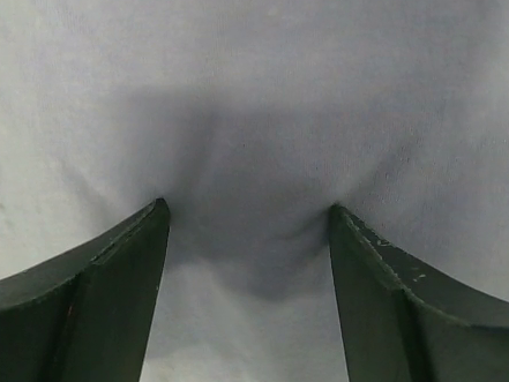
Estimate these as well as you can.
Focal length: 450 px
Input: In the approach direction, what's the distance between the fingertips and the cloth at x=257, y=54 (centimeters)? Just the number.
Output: 3.6
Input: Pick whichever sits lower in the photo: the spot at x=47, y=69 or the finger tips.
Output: the finger tips
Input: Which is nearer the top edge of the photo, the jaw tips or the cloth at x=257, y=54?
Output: the cloth at x=257, y=54
